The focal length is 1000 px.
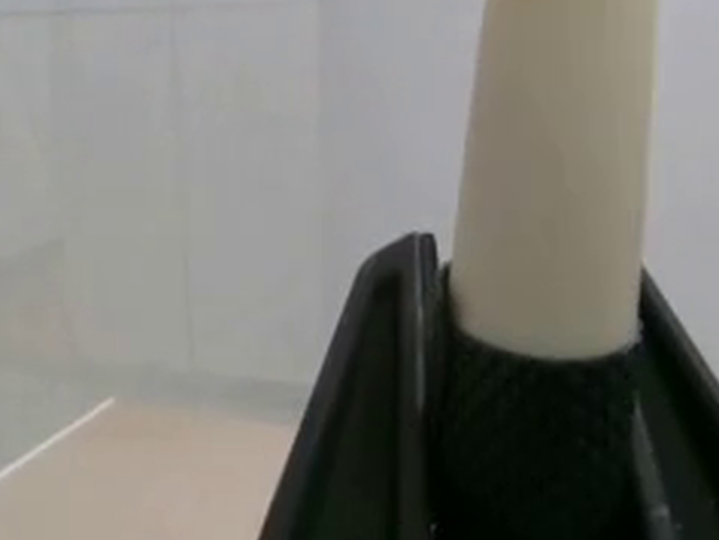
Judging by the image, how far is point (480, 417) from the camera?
8.0 cm

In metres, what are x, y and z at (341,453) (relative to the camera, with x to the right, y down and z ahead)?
(-0.001, 0.016, 0.086)

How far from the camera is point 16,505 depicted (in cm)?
90.9

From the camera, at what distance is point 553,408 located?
78 mm

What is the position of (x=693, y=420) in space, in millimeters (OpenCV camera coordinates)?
(30, 13, 87)

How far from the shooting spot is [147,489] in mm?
920

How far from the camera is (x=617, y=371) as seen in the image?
0.260 feet

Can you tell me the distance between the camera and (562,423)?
78 mm

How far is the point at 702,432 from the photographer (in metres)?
0.085

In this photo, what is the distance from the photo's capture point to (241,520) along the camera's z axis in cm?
89.5

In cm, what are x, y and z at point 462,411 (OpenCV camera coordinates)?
(0.9, 1.2, 8.1)

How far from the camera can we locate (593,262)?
0.076 m

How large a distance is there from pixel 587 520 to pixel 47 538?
2.797ft
